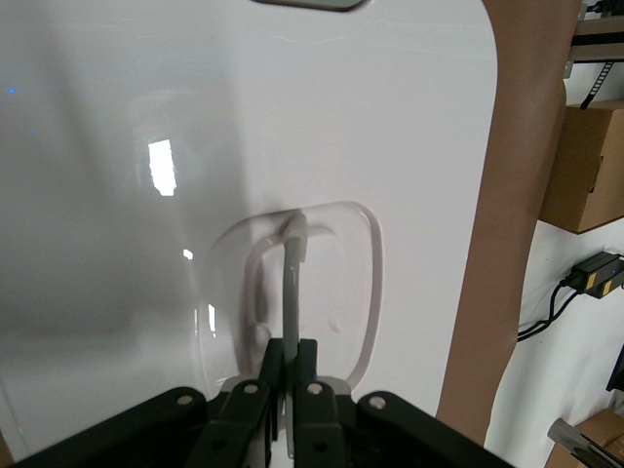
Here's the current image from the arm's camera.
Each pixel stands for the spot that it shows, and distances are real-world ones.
How much distance lies between the point at 498,133 and the point at 489,42, point to point?
Answer:
About 11.1in
How far does the camera sit from the point at 474,266?
Answer:
About 20.3in
hey which is further back, the point at 489,42 or the point at 585,427
Answer:
The point at 585,427
Which one's further back, the point at 312,372 or the point at 498,133?
Answer:
The point at 498,133
How far away from the viewer does the point at 424,407 sit?
Answer:
About 10.7in
In three-dimensional space, how far apart are the point at 585,427 and the point at 424,407?
Answer:
About 41.7in
Estimate the real-world distance between the point at 474,266 and the point at 312,372.
Answer:
About 17.3in
the depth at the point at 162,258?
Answer:
About 6.0in
